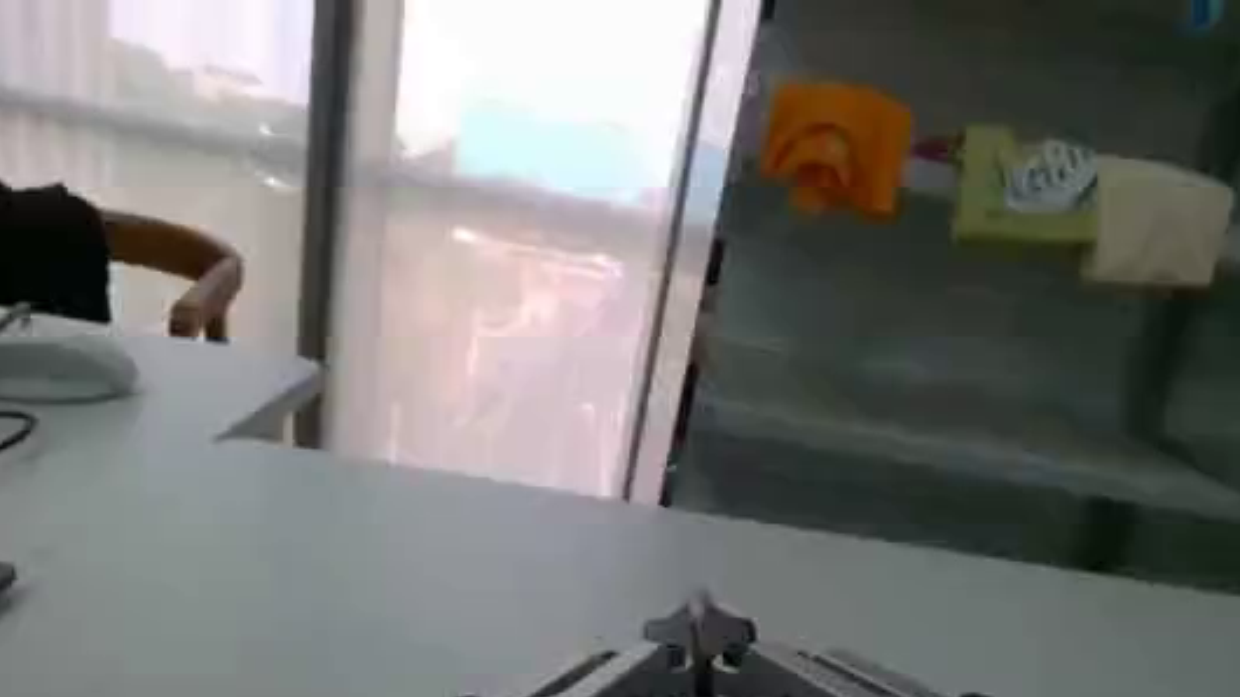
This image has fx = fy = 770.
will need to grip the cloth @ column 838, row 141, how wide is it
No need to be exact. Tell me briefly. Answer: Close to 18cm.
